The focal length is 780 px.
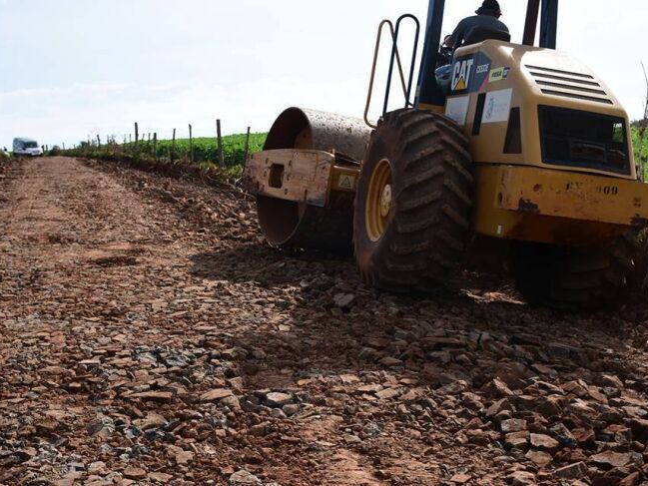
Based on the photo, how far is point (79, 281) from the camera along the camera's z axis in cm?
665

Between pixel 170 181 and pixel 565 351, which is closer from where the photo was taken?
pixel 565 351

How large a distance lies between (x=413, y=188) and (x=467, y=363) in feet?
5.53

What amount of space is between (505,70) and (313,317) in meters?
2.37

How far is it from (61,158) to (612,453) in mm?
41734

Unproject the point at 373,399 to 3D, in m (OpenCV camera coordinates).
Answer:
(0.25, 0.79, 3.92)

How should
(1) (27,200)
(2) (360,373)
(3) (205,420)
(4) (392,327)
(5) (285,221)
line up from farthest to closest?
1. (1) (27,200)
2. (5) (285,221)
3. (4) (392,327)
4. (2) (360,373)
5. (3) (205,420)

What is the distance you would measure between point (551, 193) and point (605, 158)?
0.69 metres

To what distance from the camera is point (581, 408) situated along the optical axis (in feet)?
12.2

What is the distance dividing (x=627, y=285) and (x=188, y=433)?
485 cm

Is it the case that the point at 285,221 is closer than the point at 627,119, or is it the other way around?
the point at 627,119

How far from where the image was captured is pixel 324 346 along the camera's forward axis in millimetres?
4883

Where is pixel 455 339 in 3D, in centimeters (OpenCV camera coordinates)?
(84, 61, 492)

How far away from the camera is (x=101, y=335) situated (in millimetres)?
4930

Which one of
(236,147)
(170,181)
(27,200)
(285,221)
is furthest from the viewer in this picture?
(236,147)

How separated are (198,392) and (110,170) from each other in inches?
896

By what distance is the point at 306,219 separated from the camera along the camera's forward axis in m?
7.96

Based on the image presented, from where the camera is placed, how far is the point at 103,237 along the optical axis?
369 inches

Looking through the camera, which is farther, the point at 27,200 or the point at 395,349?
the point at 27,200

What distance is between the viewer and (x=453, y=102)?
6.62 m

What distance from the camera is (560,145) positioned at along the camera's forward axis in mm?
5650

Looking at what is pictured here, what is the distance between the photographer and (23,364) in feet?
14.2

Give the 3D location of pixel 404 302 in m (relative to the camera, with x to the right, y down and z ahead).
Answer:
(0.63, 0.46, 6.02)
